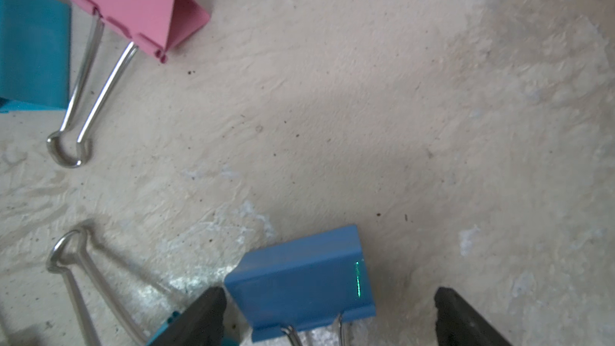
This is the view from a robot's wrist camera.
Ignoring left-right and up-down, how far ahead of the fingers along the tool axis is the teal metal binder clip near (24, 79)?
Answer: About 53 millimeters, forward only.
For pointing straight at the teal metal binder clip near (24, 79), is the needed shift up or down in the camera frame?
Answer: Go up to aim at the teal metal binder clip near (24, 79).
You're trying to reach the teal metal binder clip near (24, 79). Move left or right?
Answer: I'm going with left.
